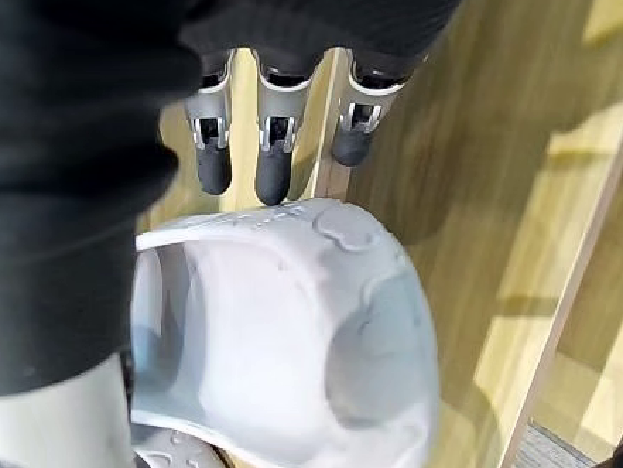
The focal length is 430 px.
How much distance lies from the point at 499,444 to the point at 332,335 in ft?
0.717

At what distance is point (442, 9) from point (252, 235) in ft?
0.276

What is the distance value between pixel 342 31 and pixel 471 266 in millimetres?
233

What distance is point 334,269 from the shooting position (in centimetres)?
12.8

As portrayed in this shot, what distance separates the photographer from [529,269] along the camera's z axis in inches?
10.08

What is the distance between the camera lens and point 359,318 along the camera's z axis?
5.06 inches

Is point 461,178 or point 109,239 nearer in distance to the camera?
point 109,239

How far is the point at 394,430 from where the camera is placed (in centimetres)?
13.0

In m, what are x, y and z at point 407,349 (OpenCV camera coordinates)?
(0.028, 0.035, 0.135)

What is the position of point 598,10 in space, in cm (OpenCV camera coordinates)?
(13.2, -10.4, 21.5)

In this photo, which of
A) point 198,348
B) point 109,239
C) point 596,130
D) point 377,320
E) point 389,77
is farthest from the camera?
point 596,130

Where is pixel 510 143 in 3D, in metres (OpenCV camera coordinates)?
(0.108, -0.050, 0.252)

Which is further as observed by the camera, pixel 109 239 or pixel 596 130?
pixel 596 130

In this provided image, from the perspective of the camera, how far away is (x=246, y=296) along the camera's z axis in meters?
0.164

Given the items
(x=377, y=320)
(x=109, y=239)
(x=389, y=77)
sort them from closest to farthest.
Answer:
(x=109, y=239), (x=389, y=77), (x=377, y=320)

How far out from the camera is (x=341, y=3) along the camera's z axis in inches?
2.55

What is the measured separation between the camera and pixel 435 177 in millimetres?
288

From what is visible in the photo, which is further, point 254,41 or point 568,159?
point 568,159

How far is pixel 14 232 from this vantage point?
40 millimetres

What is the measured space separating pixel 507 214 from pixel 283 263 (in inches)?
6.81

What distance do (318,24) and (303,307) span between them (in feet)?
0.275

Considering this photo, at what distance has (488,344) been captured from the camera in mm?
280

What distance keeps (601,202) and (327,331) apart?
175 mm
